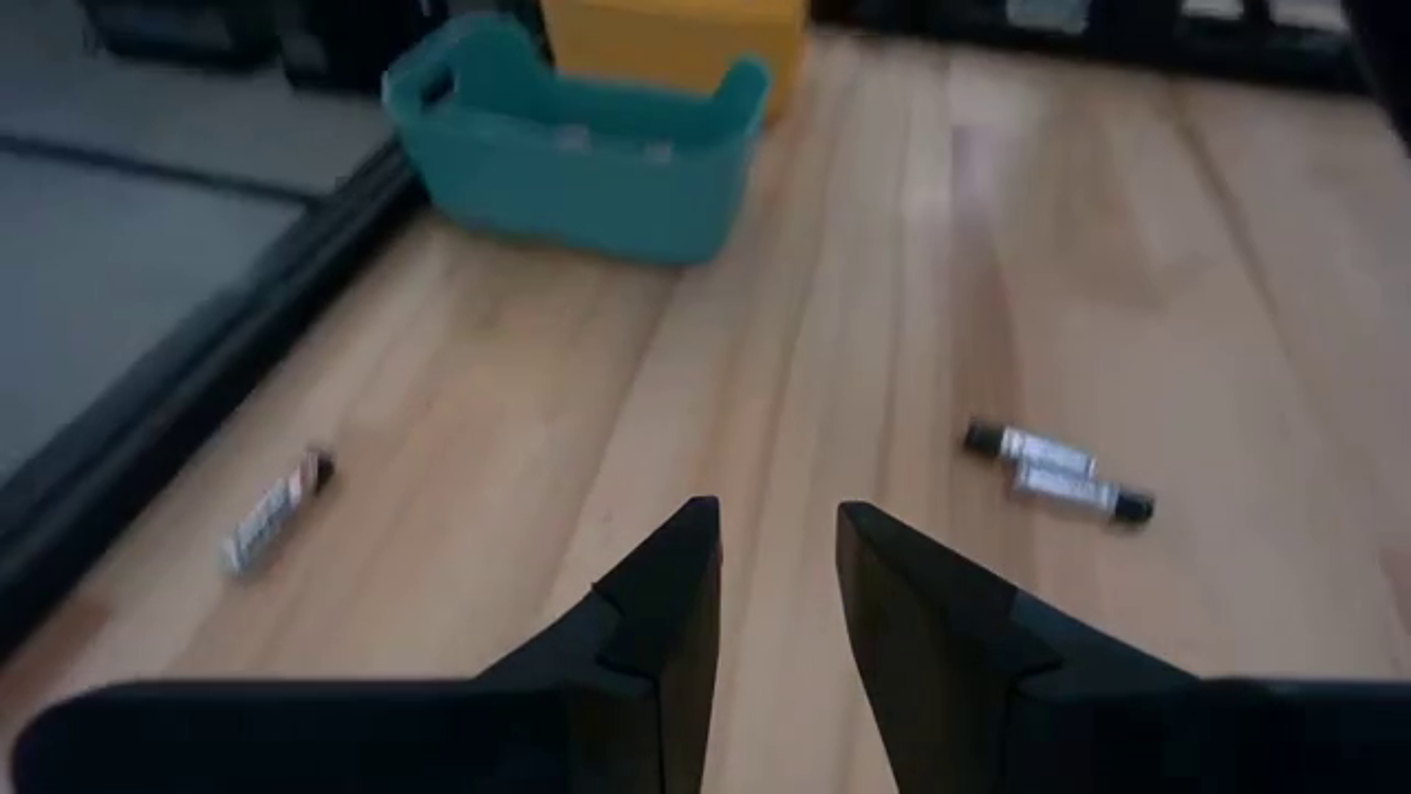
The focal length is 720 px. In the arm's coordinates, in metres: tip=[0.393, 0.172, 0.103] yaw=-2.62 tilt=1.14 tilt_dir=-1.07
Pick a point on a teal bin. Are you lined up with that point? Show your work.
Teal bin: pixel (596, 164)
Spot straight below the gripper: (738, 765)
Gap right in the picture ≈ -0.053 m
Gap up in the picture ≈ 0.194 m
Picture right, in the arm's axes = (cos(yaw), sin(yaw)) = (cos(-2.62), sin(-2.62)) = (-0.867, -0.498)
Picture up, in the arm's axes = (-sin(yaw), cos(yaw)) = (0.498, -0.867)
Move = gap right × picture right + gap up × picture up = -0.053 × (-0.867, -0.498) + 0.194 × (0.498, -0.867) = (0.143, -0.142) m
Target = tip + move = (0.393, 0.172) + (0.143, -0.142) = (0.536, 0.030) m
Length of the move = √(0.143² + (-0.142)²) = 0.202 m
Lined up (within 0.02 m)? 0.202 ≥ 0.02, so no
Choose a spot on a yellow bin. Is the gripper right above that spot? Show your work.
Yellow bin: pixel (669, 43)
Spot straight below the gripper: (738, 765)
Gap right in the picture ≈ -0.031 m
Gap up in the picture ≈ 0.335 m
Picture right, in the arm's axes = (cos(yaw), sin(yaw)) = (cos(-2.62), sin(-2.62)) = (-0.867, -0.498)
Picture up, in the arm's axes = (-sin(yaw), cos(yaw)) = (0.498, -0.867)
Move = gap right × picture right + gap up × picture up = -0.031 × (-0.867, -0.498) + 0.335 × (0.498, -0.867) = (0.194, -0.275) m
Target = tip + move = (0.393, 0.172) + (0.194, -0.275) = (0.587, -0.103) m
Length of the move = √(0.194² + (-0.275)²) = 0.337 m
Lined up (within 0.02 m)? 0.337 ≥ 0.02, so no
